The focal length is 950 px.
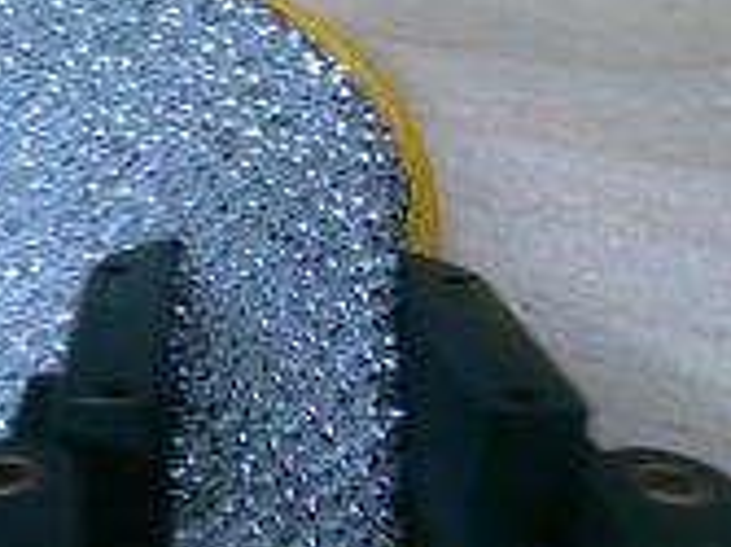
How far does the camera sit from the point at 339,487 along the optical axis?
0.278 ft

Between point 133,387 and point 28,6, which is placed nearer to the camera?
point 133,387

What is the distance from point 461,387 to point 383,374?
0.014m

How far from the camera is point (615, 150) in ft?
0.418

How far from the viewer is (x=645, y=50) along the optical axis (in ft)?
0.431

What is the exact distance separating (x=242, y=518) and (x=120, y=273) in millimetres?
25

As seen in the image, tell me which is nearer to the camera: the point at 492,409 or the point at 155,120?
the point at 492,409

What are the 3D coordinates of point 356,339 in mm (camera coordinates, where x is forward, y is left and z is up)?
(90, 1, -6)

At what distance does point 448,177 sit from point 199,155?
42 millimetres

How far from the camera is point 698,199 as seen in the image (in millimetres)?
124

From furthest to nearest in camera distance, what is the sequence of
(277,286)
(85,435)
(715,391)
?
(715,391) > (277,286) > (85,435)

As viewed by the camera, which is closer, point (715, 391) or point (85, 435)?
point (85, 435)

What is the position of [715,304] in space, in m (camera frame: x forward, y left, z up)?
(0.120, -0.040, -0.004)

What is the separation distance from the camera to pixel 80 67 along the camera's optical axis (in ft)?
0.335

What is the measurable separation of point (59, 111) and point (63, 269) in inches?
0.74

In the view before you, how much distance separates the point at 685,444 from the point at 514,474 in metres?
0.048

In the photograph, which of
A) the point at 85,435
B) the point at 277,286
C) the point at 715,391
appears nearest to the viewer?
the point at 85,435

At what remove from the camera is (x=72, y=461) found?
6.7 centimetres

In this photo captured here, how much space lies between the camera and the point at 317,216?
9.4 cm

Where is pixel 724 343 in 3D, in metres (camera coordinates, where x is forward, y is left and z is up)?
(0.118, -0.041, -0.008)

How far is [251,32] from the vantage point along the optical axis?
10.2 centimetres

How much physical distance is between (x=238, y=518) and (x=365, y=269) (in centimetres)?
2.7

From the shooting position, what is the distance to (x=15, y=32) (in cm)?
10.6
